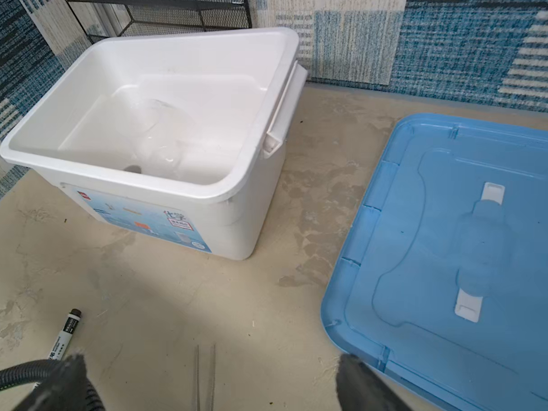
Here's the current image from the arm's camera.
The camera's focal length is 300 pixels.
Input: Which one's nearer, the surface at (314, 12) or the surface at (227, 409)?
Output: surface at (227, 409)
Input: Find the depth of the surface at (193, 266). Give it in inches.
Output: 15.7
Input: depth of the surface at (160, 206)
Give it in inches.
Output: 11.9
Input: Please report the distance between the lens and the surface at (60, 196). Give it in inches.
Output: 19.5
